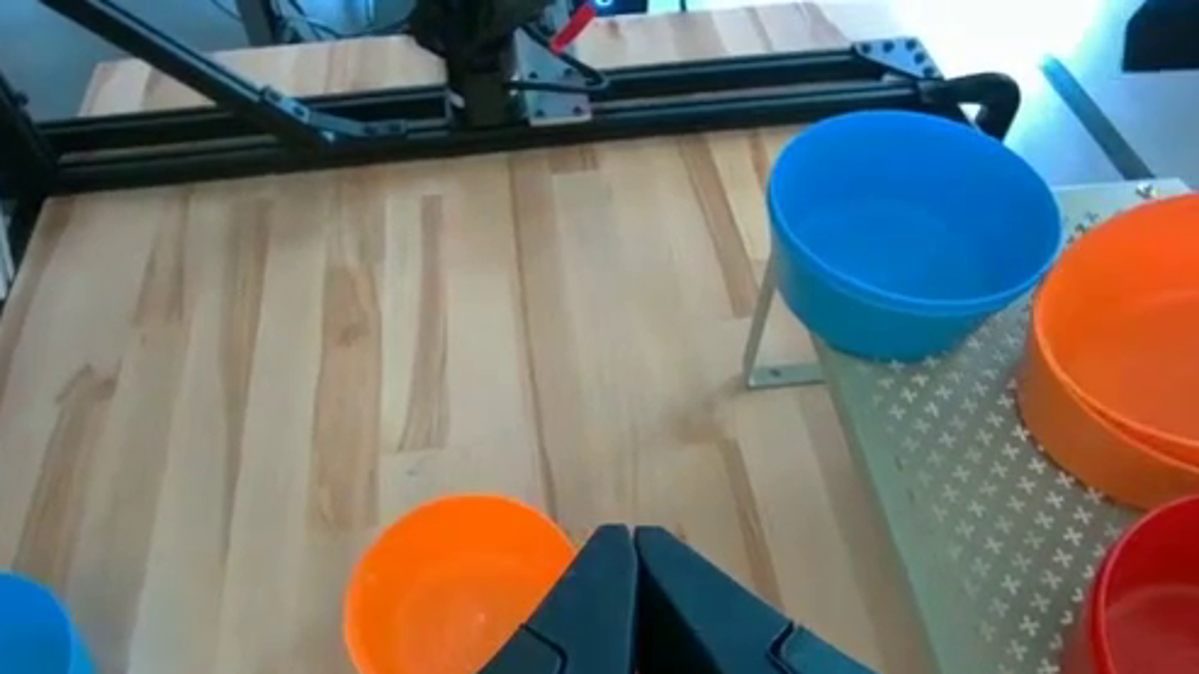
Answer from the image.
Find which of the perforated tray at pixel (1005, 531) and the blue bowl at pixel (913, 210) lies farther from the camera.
The blue bowl.
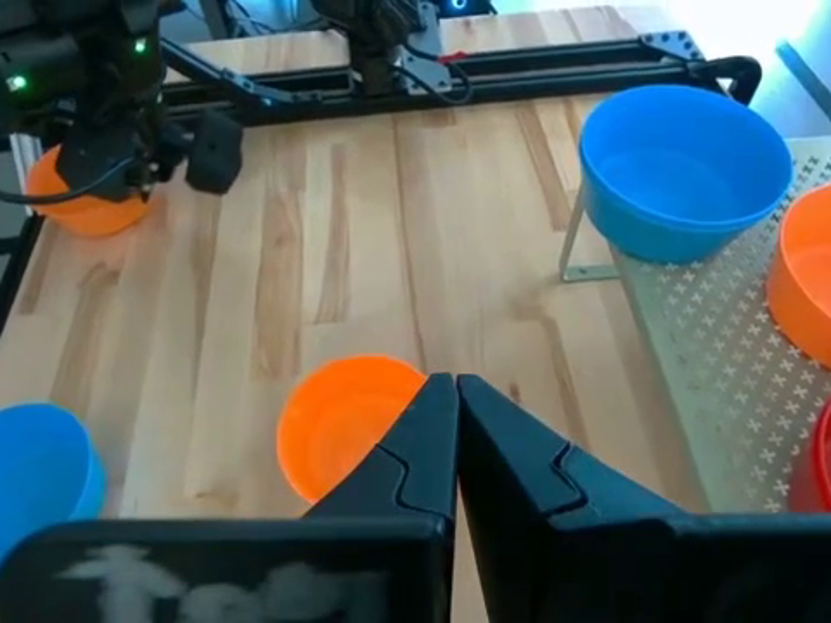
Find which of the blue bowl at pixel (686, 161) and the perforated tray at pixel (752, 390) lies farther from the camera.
The blue bowl.
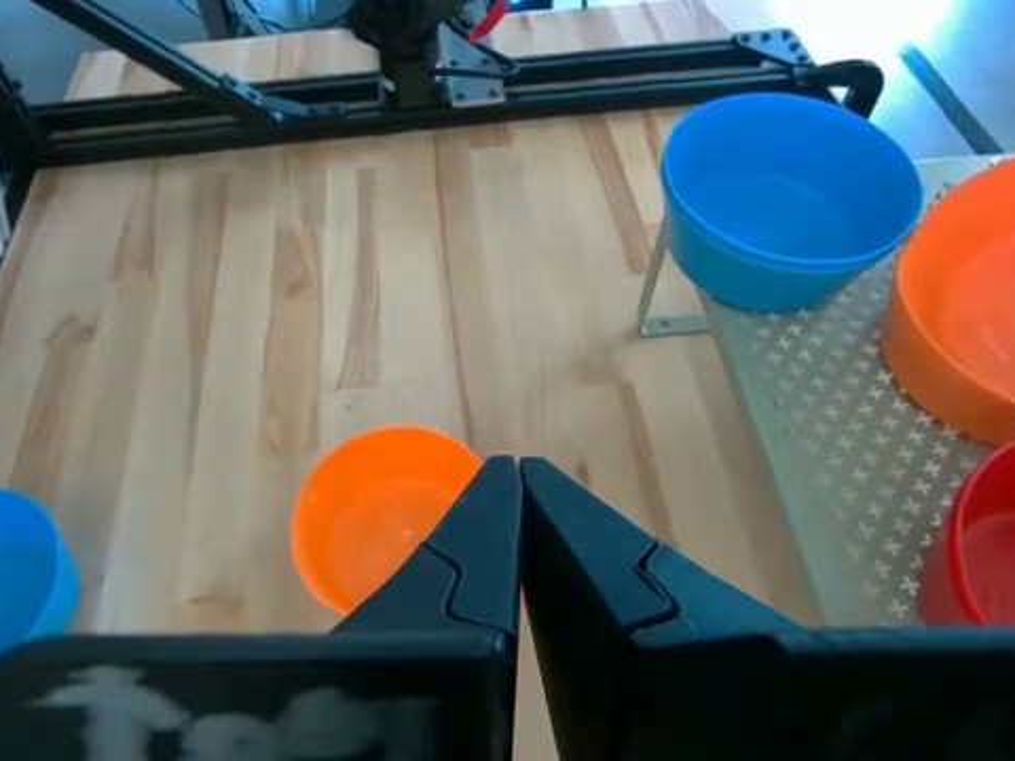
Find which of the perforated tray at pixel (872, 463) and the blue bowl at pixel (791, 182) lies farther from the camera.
The blue bowl.
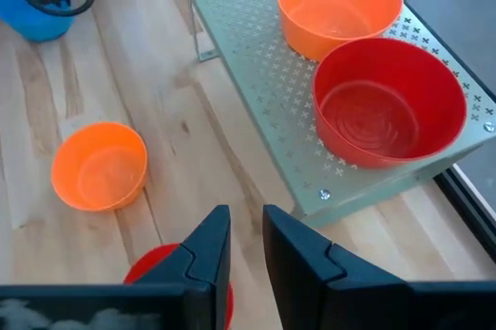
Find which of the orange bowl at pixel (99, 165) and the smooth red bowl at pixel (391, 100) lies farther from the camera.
The orange bowl.
